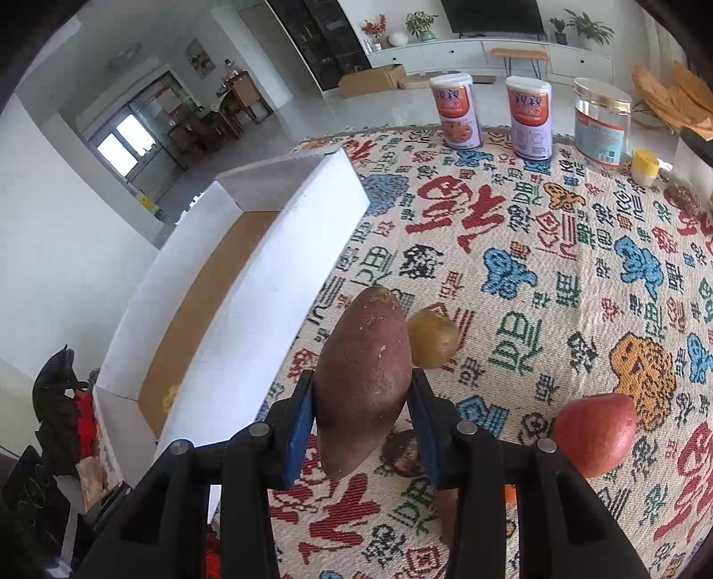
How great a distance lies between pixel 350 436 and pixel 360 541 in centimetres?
16.9

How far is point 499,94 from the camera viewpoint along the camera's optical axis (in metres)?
1.394

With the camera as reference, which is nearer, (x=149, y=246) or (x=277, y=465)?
(x=277, y=465)

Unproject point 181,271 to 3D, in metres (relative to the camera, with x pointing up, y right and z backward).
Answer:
(0.064, -0.335, -0.429)

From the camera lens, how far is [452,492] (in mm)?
151

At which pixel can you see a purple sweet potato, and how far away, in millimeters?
(363, 379), 96 millimeters

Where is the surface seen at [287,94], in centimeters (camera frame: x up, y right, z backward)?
(339.0, -117.4, -330.7)

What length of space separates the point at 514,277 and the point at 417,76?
8.857 feet

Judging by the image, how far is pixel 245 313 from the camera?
9.30 inches

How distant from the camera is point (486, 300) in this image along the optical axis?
240mm

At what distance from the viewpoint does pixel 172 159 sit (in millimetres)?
3742

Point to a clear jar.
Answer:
[602,123]

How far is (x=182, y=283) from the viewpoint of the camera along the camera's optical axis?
0.436 m

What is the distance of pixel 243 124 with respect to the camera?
3.338 m

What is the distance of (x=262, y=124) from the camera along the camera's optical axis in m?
3.081

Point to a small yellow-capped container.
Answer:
[644, 167]

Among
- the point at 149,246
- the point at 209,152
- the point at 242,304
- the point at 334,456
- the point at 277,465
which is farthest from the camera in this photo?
the point at 209,152

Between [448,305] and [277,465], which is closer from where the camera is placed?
[277,465]

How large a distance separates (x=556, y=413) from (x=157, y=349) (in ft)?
1.949

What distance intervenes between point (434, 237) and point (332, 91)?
3344 millimetres
